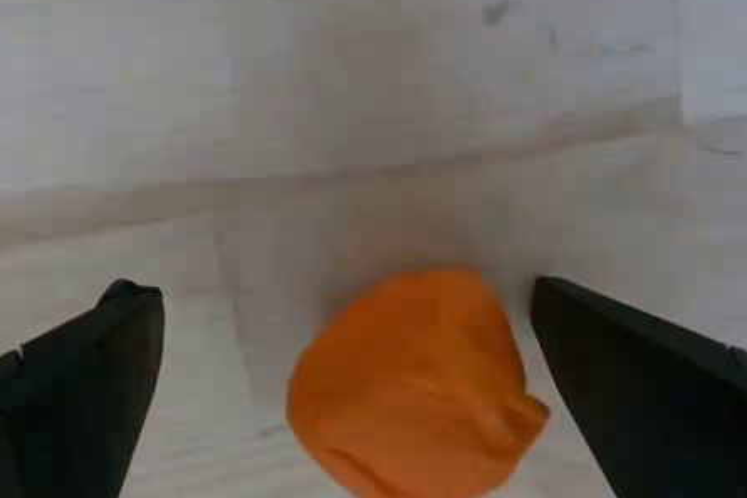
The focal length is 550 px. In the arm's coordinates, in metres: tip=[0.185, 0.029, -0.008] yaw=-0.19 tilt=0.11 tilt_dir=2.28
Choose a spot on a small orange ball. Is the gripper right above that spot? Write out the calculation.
Small orange ball: at (417, 383)
Spot straight below the gripper: (348, 297)
Gap right in the picture ~ 0.011 m
Gap up in the picture ~ -0.004 m
Picture right, in the arm's axes = (cos(yaw), sin(yaw)) = (cos(-0.19), sin(-0.19)) = (0.982, -0.189)
Picture up, in the arm's axes = (-sin(yaw), cos(yaw)) = (0.189, 0.982)
Move = gap right * picture right + gap up * picture up = 0.011 * (0.982, -0.189) + (-0.004) * (0.189, 0.982) = (0.010, -0.006) m
Goal = tip + move = (0.185, 0.029) + (0.010, -0.006) = (0.195, 0.023) m
Distance to move = sqrt(0.010**2 + (-0.006)**2) = 0.012 m
Lined up (within 0.02 m)? 0.012 < 0.02, so yes
